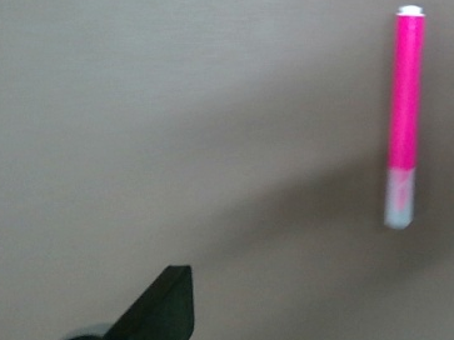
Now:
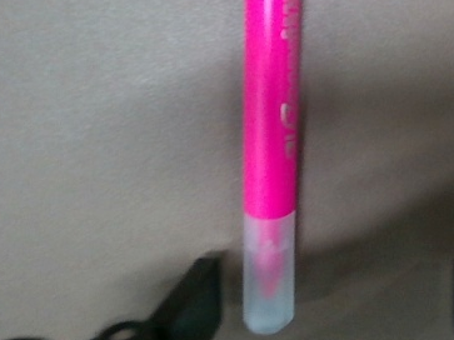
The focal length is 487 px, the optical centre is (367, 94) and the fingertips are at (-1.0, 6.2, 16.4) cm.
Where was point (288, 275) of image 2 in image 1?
[410, 201]
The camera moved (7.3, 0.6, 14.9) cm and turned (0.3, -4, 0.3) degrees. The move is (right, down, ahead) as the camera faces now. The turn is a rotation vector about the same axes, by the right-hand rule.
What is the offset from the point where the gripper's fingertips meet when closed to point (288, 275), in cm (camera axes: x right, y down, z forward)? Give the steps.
Same point in image 1: (410, 201)
Lens distortion: small
With the camera's turn undone = (410, 201) rotated by (-0.3, 4, -0.3) degrees = (445, 204)
Parallax in x = 445 - 288 = 157 px
Pixels from centre = 445 - 367 = 78 px
Depth = (focal length * move right - pixels from centre * move ahead) / parallax = (487 * 7.3 - 78 * 14.9) / 157 = (3555.1 - 1162.2) / 157 = 2392.9 / 157 = 15.2 cm
Right of the camera = (x - centre x) * depth / focal length = (288 - 367) * 15.2 / 487 = -2.5 cm
Down from the camera = (y - centre y) * depth / focal length = (275 - 94) * 15.2 / 487 = 5.6 cm
Offset = (right, down, depth) - fingertips = (-2.5, 5.6, 15.2) - (-1.0, 6.2, 16.4) = (-1.5, -0.6, -1.2) cm
If I closed now, would that point be between the fingertips? yes
